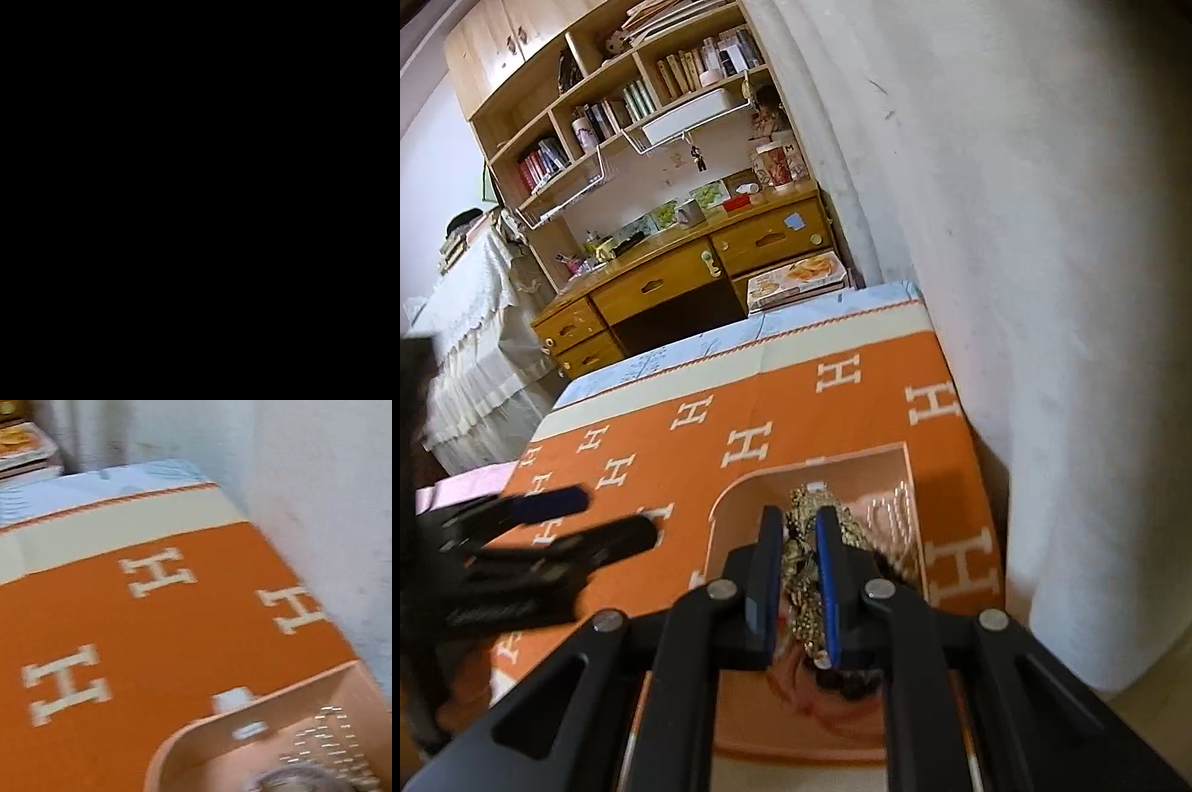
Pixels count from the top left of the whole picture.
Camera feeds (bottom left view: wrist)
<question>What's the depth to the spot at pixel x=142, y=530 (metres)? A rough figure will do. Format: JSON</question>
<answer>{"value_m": 0.36}</answer>
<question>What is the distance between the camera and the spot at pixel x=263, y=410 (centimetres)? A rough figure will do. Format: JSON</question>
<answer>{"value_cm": 32}</answer>
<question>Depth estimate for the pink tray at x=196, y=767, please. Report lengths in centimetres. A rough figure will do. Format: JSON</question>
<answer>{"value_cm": 21}</answer>
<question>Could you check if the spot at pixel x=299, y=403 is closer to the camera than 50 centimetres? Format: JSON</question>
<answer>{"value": true}</answer>
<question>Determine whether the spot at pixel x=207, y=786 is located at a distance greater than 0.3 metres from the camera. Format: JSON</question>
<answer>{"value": false}</answer>
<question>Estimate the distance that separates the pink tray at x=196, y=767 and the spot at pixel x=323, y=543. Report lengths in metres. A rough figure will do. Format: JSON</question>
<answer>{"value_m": 0.19}</answer>
